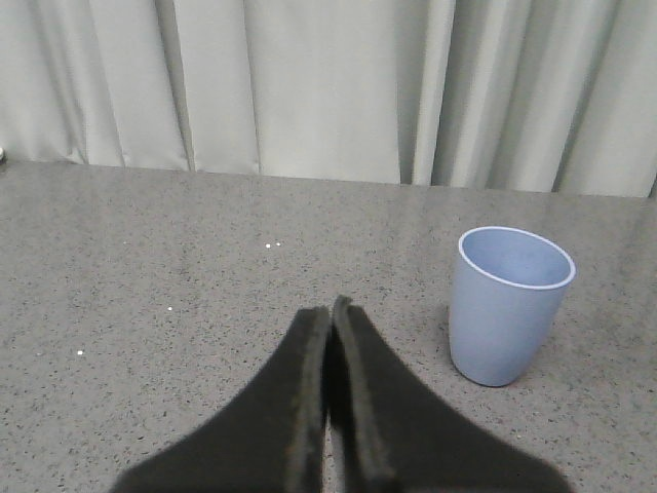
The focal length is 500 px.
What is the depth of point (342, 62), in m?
0.617
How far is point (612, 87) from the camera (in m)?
0.674
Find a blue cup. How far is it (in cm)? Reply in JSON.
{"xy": [498, 329], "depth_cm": 34.9}
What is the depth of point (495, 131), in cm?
70.6
